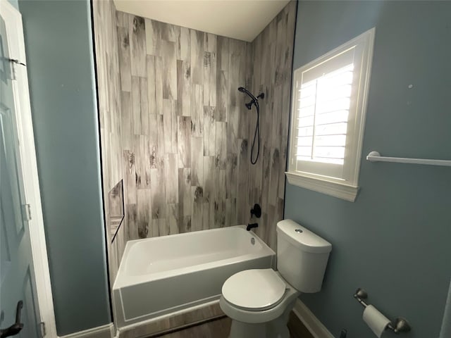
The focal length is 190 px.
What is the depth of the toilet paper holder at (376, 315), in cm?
87.7
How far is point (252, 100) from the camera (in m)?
2.047
